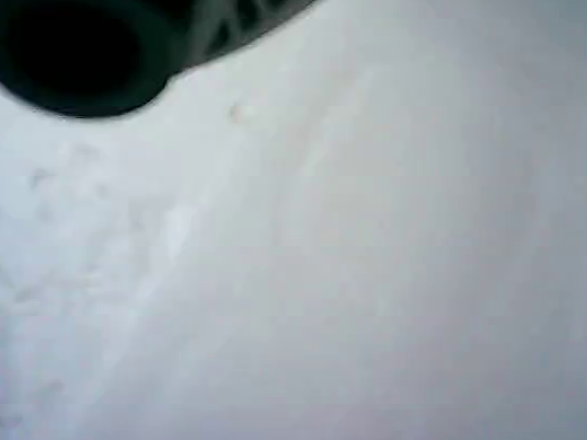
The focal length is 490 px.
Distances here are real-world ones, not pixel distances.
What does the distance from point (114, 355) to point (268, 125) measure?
0.143m

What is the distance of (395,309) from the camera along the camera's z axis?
0.254 m

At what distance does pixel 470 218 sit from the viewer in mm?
243

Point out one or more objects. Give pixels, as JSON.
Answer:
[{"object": "held sleeve", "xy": [75, 58]}]

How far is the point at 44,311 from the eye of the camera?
0.847 feet

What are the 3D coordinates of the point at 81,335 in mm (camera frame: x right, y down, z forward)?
(-109, 59, 261)

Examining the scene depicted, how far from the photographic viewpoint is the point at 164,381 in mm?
265

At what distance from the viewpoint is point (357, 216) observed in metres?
0.244

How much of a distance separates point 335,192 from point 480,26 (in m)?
0.101

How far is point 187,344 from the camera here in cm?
26.1

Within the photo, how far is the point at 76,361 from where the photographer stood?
26.4 cm

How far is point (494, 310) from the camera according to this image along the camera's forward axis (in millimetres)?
253

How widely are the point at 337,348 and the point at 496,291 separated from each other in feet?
0.286

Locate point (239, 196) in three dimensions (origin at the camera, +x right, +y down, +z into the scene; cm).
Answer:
(-2.7, -1.2, 24.3)

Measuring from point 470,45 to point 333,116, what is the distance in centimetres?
7.1
